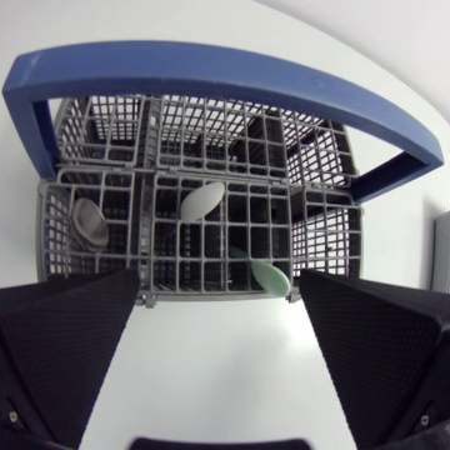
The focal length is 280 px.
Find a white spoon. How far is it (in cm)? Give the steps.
Location: (204, 199)
Opposite edges: (181, 220), (222, 182)
Size in the image = √((222 − 181)² + (220 − 182)²) = 56 px
Actual size ≈ 3.1 cm
Depth = focal length × actual size ÷ size in the image = 280 × 3.1 ÷ 56 = 15.5 cm
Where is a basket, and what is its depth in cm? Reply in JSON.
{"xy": [205, 163], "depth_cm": 17.1}
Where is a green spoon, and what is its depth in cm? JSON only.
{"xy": [268, 275], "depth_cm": 14.8}
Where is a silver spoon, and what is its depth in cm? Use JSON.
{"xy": [88, 219], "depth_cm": 13.0}
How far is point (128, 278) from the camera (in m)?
0.100
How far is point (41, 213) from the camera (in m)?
0.136
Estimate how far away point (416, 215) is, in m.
0.398
